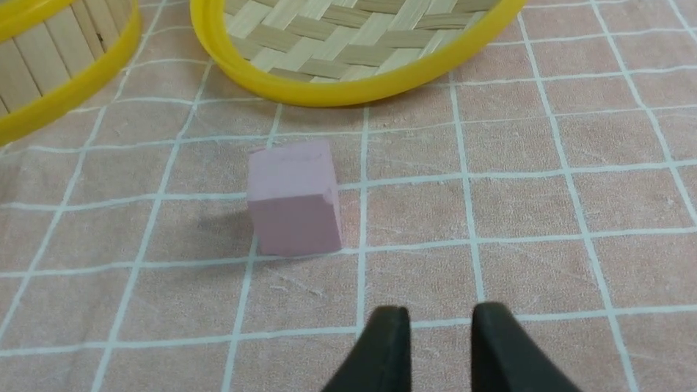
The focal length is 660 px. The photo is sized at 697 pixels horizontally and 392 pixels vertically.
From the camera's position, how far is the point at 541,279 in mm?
259

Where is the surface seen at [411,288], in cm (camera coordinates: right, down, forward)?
(2.5, 3.7, 26.5)

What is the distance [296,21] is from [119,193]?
6.04 inches

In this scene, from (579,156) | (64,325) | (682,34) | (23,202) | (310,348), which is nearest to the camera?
(310,348)

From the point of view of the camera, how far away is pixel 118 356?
262 millimetres

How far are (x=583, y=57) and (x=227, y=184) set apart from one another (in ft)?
0.68

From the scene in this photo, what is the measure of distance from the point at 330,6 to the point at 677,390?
0.29 m

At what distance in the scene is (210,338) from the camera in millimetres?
263

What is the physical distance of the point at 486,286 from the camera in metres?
0.26

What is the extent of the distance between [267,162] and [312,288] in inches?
2.18

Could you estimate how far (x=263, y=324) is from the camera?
0.866 ft

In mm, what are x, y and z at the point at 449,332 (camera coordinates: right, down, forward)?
(38, 51, 248)

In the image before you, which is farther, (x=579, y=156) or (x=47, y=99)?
(x=47, y=99)

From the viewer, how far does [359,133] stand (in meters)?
0.34

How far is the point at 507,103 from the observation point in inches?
13.45

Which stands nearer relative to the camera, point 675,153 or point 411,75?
point 675,153

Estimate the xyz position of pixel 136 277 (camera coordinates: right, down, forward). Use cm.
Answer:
(-8.8, 3.4, 28.9)

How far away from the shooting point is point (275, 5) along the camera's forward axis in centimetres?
42.2

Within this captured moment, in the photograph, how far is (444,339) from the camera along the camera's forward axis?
0.25m

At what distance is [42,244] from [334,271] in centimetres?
13.5

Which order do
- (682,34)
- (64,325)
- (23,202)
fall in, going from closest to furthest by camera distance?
(64,325), (23,202), (682,34)

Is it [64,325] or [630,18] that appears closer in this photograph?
[64,325]

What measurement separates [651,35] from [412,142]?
0.538ft
